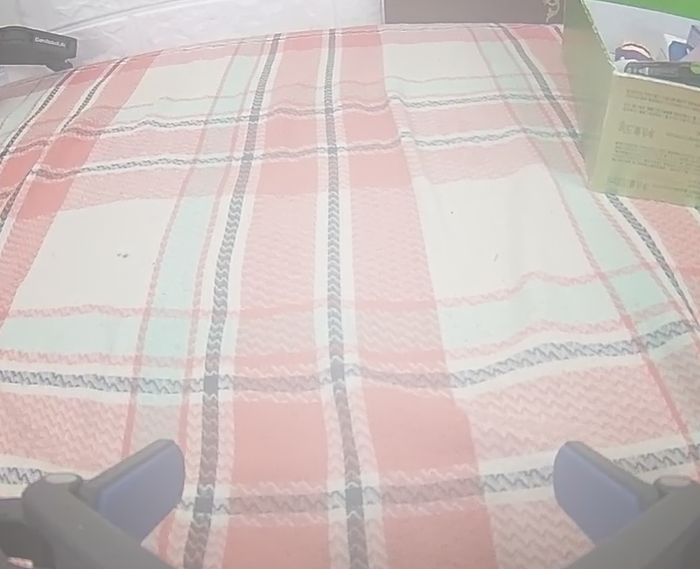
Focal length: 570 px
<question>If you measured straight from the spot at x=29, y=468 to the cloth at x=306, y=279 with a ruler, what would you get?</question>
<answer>Approx. 13.5 cm</answer>
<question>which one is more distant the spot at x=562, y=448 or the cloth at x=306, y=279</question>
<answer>The cloth at x=306, y=279</answer>
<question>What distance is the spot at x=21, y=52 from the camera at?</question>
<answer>Approx. 41.5 cm</answer>
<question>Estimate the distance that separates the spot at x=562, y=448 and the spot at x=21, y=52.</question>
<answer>Approx. 51.2 cm</answer>
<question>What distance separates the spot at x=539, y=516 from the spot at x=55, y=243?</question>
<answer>Approx. 25.8 cm</answer>
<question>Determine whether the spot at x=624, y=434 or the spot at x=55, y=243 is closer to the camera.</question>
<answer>The spot at x=624, y=434</answer>
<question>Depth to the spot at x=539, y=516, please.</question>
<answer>Approx. 15.6 cm</answer>
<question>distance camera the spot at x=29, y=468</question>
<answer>Approx. 17.5 cm</answer>
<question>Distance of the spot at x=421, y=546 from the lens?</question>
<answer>Approx. 15.4 cm</answer>
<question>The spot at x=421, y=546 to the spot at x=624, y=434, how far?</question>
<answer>Approx. 7.8 cm</answer>
